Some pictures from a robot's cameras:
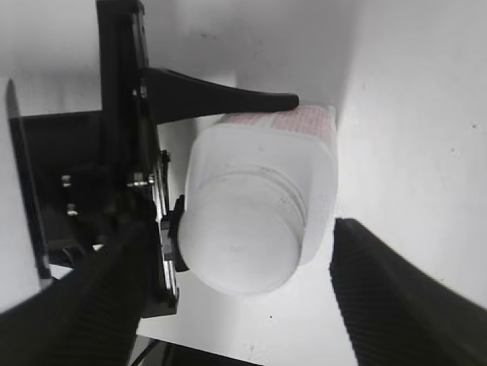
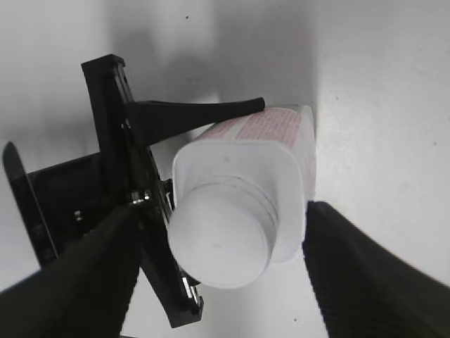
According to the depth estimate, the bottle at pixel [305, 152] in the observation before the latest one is 12.9 cm from the camera.
